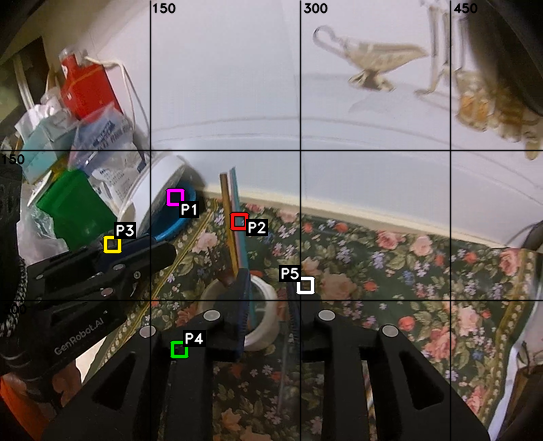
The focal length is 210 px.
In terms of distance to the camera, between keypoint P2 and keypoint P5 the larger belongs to keypoint P5.
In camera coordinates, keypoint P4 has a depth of 2.4 inches.
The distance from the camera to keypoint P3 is 15.1 inches.
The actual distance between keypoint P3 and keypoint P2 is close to 14.1 inches.
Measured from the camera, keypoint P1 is 18.5 inches away.
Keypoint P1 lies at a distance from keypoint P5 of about 14.1 inches.
